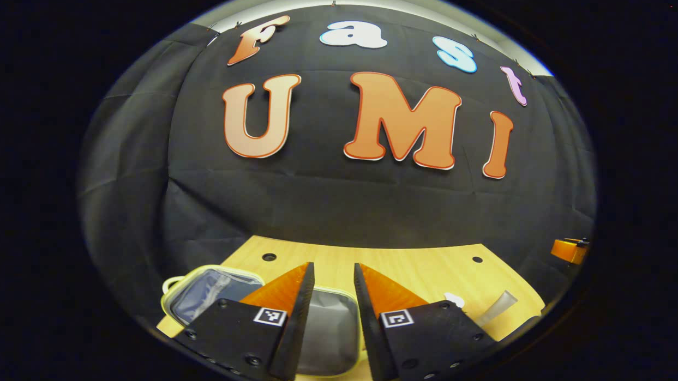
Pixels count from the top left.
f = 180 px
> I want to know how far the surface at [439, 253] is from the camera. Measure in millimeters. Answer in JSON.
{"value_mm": 628}
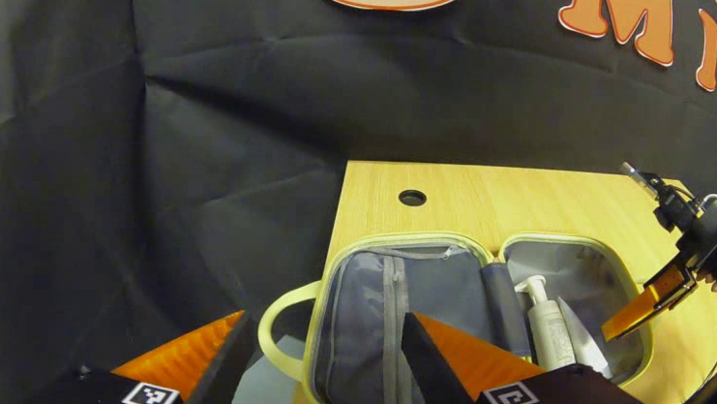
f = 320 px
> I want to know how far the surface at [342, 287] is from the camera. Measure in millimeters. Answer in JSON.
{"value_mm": 402}
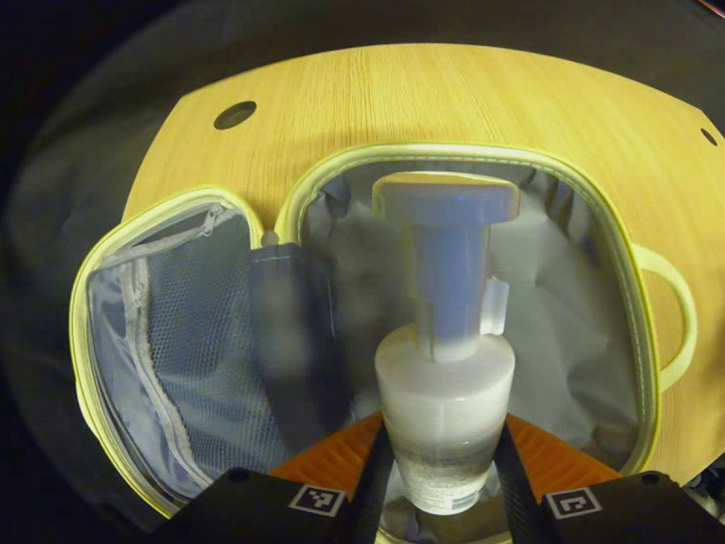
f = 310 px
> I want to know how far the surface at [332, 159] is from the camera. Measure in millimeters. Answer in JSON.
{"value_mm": 193}
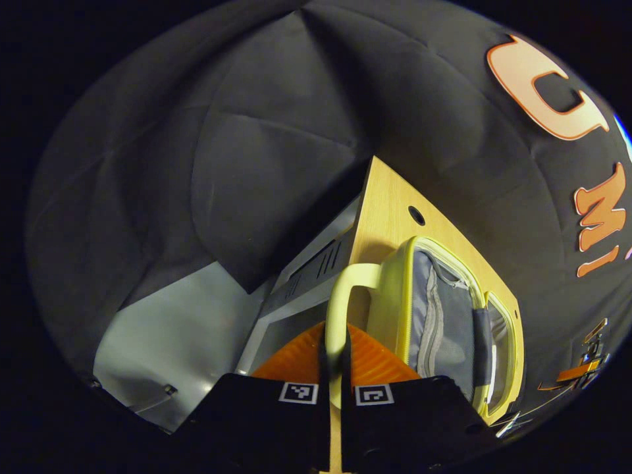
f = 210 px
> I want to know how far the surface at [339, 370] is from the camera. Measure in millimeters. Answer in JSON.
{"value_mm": 96}
